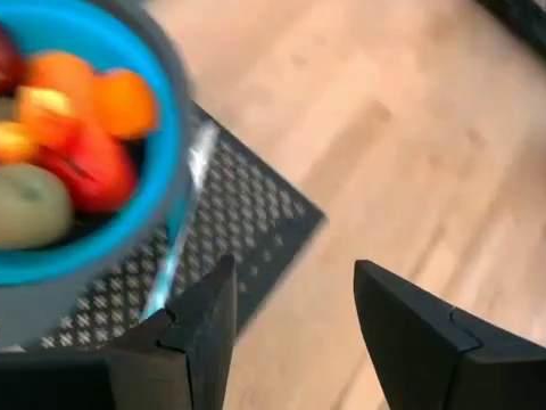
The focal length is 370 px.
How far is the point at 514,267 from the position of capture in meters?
0.53

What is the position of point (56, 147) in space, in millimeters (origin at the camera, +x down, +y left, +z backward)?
(-33, 124, -205)

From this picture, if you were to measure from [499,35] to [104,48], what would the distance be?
0.64m

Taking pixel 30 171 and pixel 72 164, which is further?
pixel 72 164

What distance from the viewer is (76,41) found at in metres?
0.24

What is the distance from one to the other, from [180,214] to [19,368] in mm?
247

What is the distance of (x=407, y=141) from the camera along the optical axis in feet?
1.72

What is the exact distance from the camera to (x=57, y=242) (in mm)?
201

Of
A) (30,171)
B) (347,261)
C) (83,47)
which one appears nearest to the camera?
(30,171)

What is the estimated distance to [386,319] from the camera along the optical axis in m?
0.08

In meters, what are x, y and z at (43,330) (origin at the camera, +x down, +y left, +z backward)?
(0.061, 0.112, -0.174)

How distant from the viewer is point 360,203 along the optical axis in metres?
0.48

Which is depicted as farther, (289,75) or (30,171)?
(289,75)

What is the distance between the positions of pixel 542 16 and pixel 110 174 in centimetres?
74.2

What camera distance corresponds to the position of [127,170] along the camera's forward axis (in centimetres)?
22.3

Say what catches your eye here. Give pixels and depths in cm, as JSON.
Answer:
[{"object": "fruit", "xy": [18, 205], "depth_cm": 17.7}]

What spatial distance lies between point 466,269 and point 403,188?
0.455ft

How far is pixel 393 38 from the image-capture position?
22.03 inches
